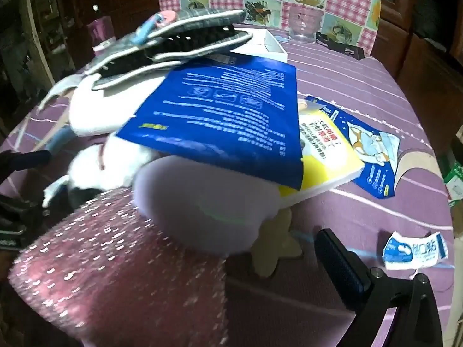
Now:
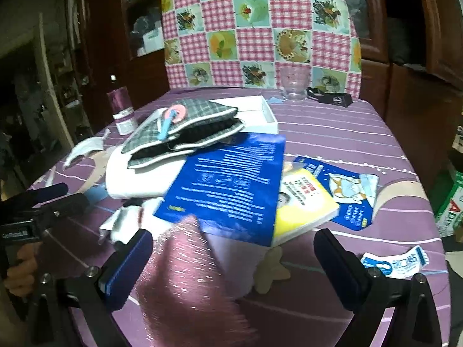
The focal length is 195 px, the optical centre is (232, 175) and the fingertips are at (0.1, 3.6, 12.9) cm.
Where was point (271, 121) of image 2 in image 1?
[278, 51]
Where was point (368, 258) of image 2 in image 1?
[392, 238]
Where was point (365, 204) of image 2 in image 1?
[387, 168]
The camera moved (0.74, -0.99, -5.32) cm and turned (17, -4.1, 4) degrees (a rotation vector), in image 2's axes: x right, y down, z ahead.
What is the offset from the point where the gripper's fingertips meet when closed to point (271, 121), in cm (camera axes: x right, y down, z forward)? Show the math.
Same point in image 1: (278, 51)
Lens distortion: too large to triangulate
Depth ≈ 32.6 cm
Right of the camera ≈ 6.7 cm
Down from the camera ≈ -9.6 cm
Offset = (right, down, depth) − fingertips = (6.7, -9.6, 32.6) − (0.1, 3.6, 12.9) = (6.6, -13.2, 19.7) cm
If I closed now, would that point be between the fingertips? no
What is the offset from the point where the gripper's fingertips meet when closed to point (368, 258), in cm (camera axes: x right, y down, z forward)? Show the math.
Same point in image 1: (392, 238)
Lens distortion: too large to triangulate
Depth ≈ 12.6 cm
Right of the camera ≈ 11.7 cm
Down from the camera ≈ 7.1 cm
Offset = (right, down, depth) − fingertips = (11.7, 7.1, 12.6) − (0.1, 3.6, 12.9) = (11.6, 3.5, -0.3) cm
If I closed now, would that point be between the fingertips? no
